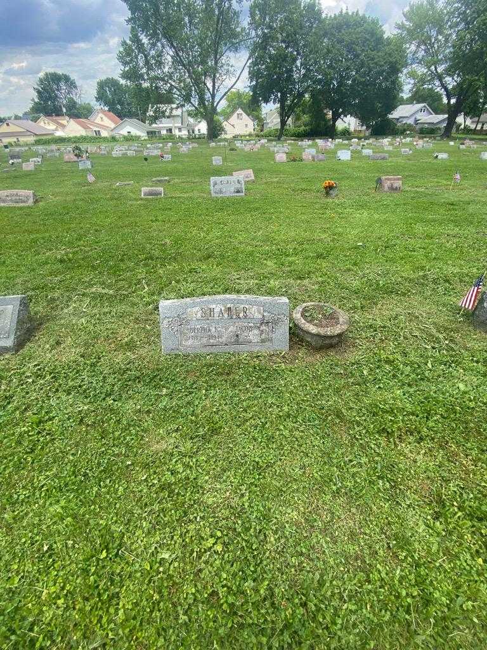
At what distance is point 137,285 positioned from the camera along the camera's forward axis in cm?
605

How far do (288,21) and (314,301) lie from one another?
46.7 meters

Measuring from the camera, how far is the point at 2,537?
8.11ft

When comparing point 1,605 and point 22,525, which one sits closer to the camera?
point 1,605

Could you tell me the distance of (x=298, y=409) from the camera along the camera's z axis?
3471 mm

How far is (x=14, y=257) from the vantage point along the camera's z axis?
24.1 feet

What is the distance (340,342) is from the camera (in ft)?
14.3

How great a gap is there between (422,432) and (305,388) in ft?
3.83

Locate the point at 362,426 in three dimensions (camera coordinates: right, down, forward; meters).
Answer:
(1.14, 0.98, 3.27)

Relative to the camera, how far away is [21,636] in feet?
6.61

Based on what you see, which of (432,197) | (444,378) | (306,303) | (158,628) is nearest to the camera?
(158,628)

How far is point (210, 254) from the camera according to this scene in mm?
7102

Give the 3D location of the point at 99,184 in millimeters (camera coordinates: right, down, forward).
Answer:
(-6430, -6288, 15211)

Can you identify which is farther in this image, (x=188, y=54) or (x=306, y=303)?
(x=188, y=54)

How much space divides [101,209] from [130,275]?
229 inches

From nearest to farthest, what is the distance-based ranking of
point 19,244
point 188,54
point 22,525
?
point 22,525 → point 19,244 → point 188,54

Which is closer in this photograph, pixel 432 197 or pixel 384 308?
pixel 384 308

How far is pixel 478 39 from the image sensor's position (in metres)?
36.7

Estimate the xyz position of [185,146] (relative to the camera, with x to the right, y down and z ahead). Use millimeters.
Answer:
(-5736, -17586, 33594)

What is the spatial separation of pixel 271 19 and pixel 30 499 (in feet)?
161

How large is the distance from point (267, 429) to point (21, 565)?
2089 mm

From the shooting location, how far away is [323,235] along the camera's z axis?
7.98 m

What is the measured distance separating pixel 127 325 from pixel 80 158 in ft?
86.2
